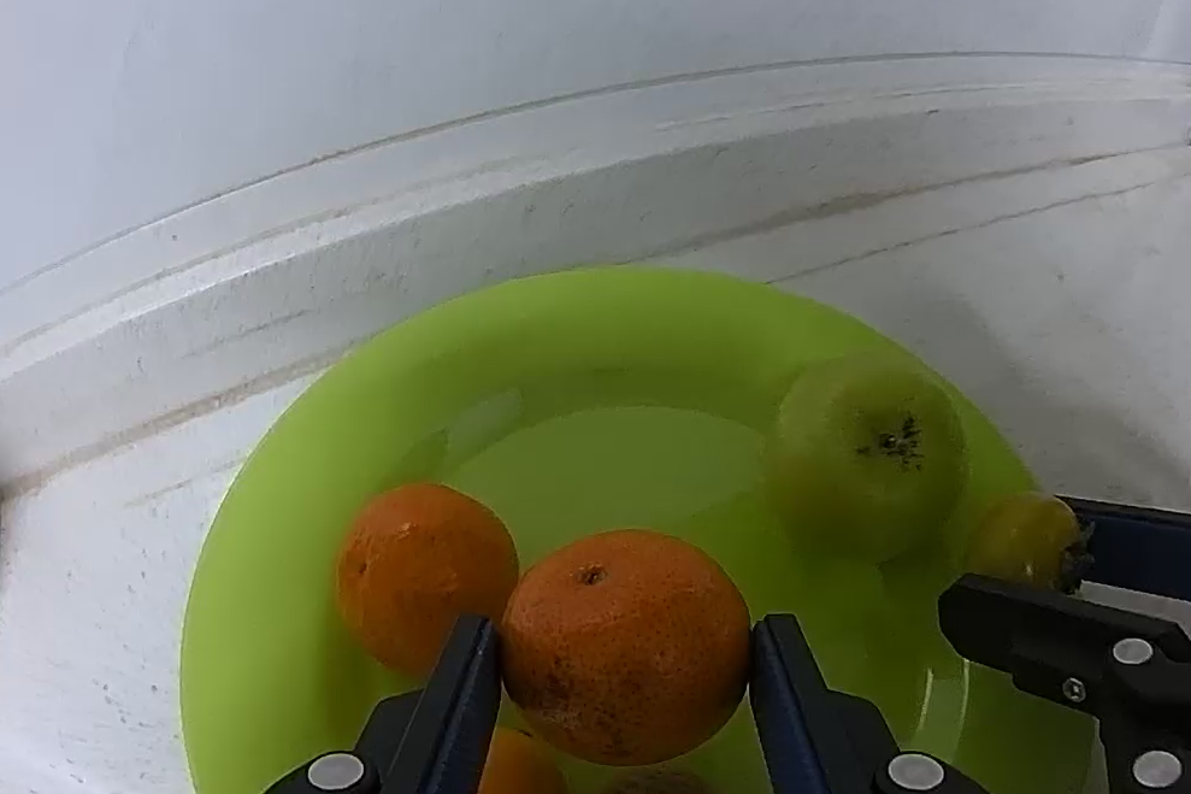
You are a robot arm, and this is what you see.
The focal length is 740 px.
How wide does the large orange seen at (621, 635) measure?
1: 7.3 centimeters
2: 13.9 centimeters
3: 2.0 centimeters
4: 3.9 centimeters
4
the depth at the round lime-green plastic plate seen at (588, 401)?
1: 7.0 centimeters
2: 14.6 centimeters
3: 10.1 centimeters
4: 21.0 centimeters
4
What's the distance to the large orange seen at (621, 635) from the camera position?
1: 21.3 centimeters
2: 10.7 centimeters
2
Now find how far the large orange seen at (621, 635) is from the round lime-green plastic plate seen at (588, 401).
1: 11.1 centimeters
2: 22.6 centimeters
1
